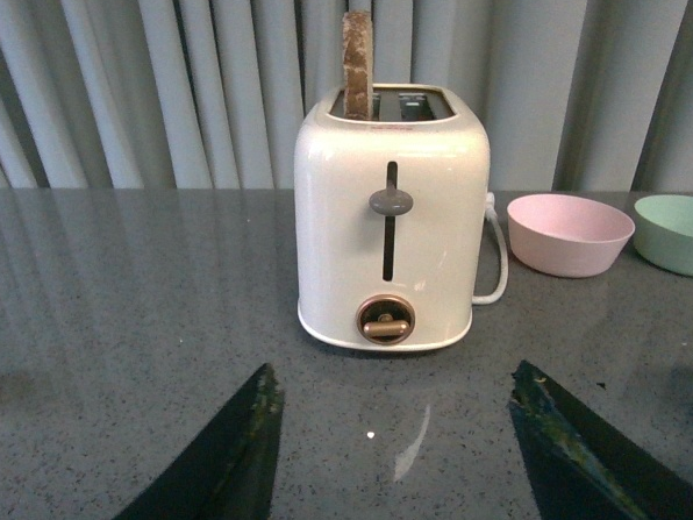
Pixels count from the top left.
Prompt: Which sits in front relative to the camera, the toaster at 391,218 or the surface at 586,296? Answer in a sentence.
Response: Of the toaster at 391,218 and the surface at 586,296, the camera is closer to the toaster at 391,218.

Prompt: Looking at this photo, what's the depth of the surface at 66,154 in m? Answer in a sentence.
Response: From the viewpoint of this photo, the surface at 66,154 is 0.643 meters away.

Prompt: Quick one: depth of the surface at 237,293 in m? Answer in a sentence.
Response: The camera sees the surface at 237,293 at a depth of 0.418 meters.

